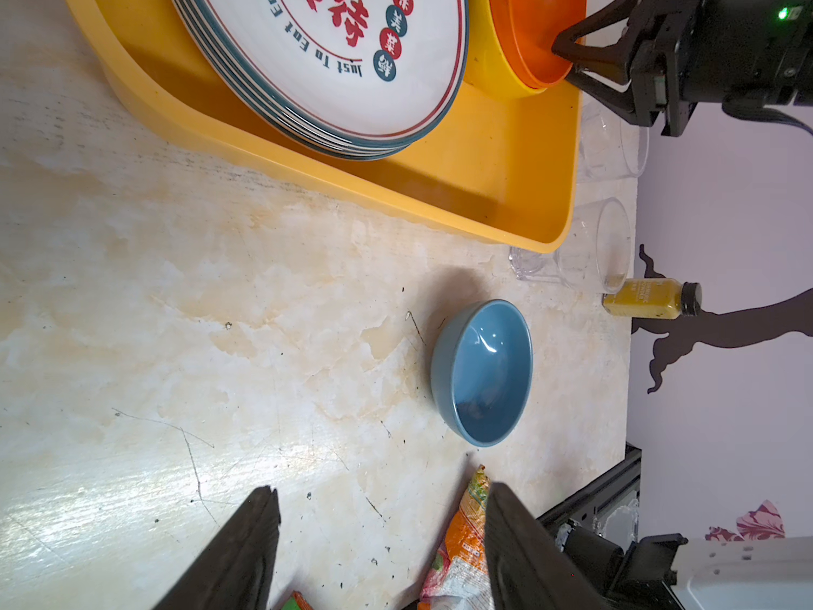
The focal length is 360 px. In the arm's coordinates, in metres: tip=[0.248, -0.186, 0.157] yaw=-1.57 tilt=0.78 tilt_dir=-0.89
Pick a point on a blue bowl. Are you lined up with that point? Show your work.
Blue bowl: at (481, 369)
Where the gripper would land, going straight down: (216, 394)
Error right in the picture ≈ 0.241 m
Error up in the picture ≈ -0.011 m, ignoring height (the point only appears above the landing spot because of the viewpoint)
Picture right, in the arm's axes = (cos(yaw), sin(yaw)) = (cos(-1.57), sin(-1.57)) = (0.001, -1.000)
Picture up, in the arm's axes = (-sin(yaw), cos(yaw)) = (1.000, 0.001)
Move = error right × picture right + error up × picture up = 0.241 × (0.001, -1.000) + (-0.011) × (1.000, 0.001) = (-0.011, -0.241) m
Goal = tip + move = (0.248, -0.186) + (-0.011, -0.241) = (0.237, -0.427) m
Distance to move = √((-0.011)² + (-0.241)²) = 0.241 m
Lined up (within 0.02 m)? 0.241 ≥ 0.02, so no
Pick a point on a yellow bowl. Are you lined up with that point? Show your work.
Yellow bowl: at (492, 76)
Where the gripper would land, going straight down: (216, 394)
Error right in the picture ≈ 0.190 m
Error up in the picture ≈ 0.214 m
Picture right, in the arm's axes = (cos(yaw), sin(yaw)) = (cos(-1.57), sin(-1.57)) = (0.001, -1.000)
Picture up, in the arm's axes = (-sin(yaw), cos(yaw)) = (1.000, 0.001)
Move = error right × picture right + error up × picture up = 0.190 × (0.001, -1.000) + 0.214 × (1.000, 0.001) = (0.214, -0.190) m
Goal = tip + move = (0.248, -0.186) + (0.214, -0.190) = (0.462, -0.376) m
Distance to move = √(0.214² + (-0.190)²) = 0.286 m
Lined up (within 0.02 m)? 0.286 ≥ 0.02, so no
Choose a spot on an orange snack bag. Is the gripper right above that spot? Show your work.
Orange snack bag: at (456, 603)
Where the gripper would land, going straight down: (216, 394)
Error right in the picture ≈ 0.193 m
Error up in the picture ≈ -0.197 m
Picture right, in the arm's axes = (cos(yaw), sin(yaw)) = (cos(-1.57), sin(-1.57)) = (0.001, -1.000)
Picture up, in the arm's axes = (-sin(yaw), cos(yaw)) = (1.000, 0.001)
Move = error right × picture right + error up × picture up = 0.193 × (0.001, -1.000) + (-0.197) × (1.000, 0.001) = (-0.197, -0.193) m
Goal = tip + move = (0.248, -0.186) + (-0.197, -0.193) = (0.051, -0.379) m
Distance to move = √((-0.197)² + (-0.193)²) = 0.276 m
Lined up (within 0.02 m)? 0.276 ≥ 0.02, so no
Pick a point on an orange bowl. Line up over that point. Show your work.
Orange bowl: at (532, 15)
Where the gripper would land, going straight down: (216, 394)
Error right in the picture ≈ 0.248 m
Error up in the picture ≈ 0.285 m
Picture right, in the arm's axes = (cos(yaw), sin(yaw)) = (cos(-1.57), sin(-1.57)) = (0.001, -1.000)
Picture up, in the arm's axes = (-sin(yaw), cos(yaw)) = (1.000, 0.001)
Move = error right × picture right + error up × picture up = 0.248 × (0.001, -1.000) + 0.285 × (1.000, 0.001) = (0.285, -0.248) m
Goal = tip + move = (0.248, -0.186) + (0.285, -0.248) = (0.533, -0.434) m
Distance to move = √(0.285² + (-0.248)²) = 0.378 m
Lined up before moving (within 0.02 m)? 0.378 ≥ 0.02, so no
